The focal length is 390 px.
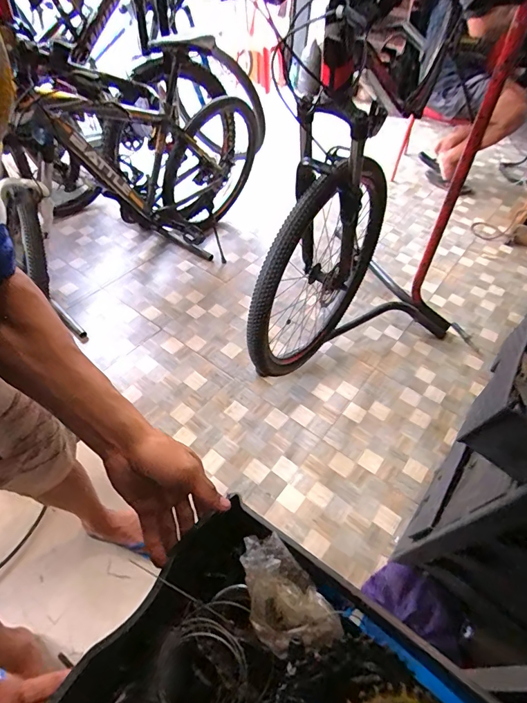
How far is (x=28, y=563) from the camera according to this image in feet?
3.46

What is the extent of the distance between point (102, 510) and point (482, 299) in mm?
1841

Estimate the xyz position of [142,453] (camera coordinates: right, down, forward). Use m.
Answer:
(-0.121, 0.102, 0.391)

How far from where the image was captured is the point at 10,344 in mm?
383

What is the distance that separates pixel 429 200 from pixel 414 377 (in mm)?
1487

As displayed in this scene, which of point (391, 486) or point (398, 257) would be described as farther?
point (398, 257)

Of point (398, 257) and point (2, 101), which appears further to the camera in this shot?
point (398, 257)

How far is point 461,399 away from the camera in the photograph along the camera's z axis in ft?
5.02

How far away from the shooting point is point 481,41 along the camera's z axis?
116.5cm

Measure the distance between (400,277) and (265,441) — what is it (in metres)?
1.13

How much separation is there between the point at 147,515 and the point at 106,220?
200.3cm

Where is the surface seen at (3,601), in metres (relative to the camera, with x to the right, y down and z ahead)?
(-0.651, 0.626, 0.977)

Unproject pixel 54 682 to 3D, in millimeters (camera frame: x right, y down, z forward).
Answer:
(-184, 292, 344)

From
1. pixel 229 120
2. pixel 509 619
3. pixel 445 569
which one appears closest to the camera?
pixel 509 619

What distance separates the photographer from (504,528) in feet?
2.80

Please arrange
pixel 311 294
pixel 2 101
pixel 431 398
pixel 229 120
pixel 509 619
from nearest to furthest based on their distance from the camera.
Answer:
pixel 2 101
pixel 509 619
pixel 311 294
pixel 431 398
pixel 229 120

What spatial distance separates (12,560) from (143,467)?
0.96 meters

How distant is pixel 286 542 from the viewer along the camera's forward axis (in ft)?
1.37

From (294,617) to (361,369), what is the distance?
1266mm

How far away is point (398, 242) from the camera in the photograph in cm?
212.8

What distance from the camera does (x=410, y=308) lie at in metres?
1.67

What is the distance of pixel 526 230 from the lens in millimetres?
2234

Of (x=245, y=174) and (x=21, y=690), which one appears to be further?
(x=245, y=174)
